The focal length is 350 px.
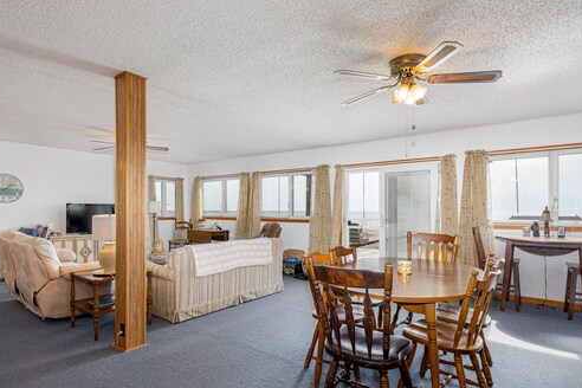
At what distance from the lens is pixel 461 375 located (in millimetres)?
2125

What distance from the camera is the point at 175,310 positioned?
367 centimetres

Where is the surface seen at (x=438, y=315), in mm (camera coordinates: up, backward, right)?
(-952, -2767, 1137)

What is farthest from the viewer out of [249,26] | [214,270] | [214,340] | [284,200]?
[284,200]

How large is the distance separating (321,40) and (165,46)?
47.3 inches

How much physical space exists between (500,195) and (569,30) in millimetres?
3241

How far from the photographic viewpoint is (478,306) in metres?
2.07

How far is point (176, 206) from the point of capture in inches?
361

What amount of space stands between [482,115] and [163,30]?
413cm

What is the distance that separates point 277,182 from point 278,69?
15.7ft

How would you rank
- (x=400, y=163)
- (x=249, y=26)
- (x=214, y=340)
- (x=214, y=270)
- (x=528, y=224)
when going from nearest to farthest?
1. (x=249, y=26)
2. (x=214, y=340)
3. (x=214, y=270)
4. (x=528, y=224)
5. (x=400, y=163)

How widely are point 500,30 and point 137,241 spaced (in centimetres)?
328

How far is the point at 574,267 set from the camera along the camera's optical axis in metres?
4.30

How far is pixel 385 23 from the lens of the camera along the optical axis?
2.41 metres

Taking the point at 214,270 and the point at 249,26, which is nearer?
the point at 249,26

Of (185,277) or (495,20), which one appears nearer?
(495,20)

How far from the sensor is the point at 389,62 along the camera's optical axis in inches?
117

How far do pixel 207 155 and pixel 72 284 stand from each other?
4.89 m

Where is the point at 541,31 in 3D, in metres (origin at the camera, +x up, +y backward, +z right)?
(1.11, -2.56, 1.71)

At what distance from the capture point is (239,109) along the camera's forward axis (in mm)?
4335

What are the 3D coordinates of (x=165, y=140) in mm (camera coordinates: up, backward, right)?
(967, -6128, -2298)

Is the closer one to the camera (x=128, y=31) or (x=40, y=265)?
(x=128, y=31)

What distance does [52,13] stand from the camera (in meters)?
2.17
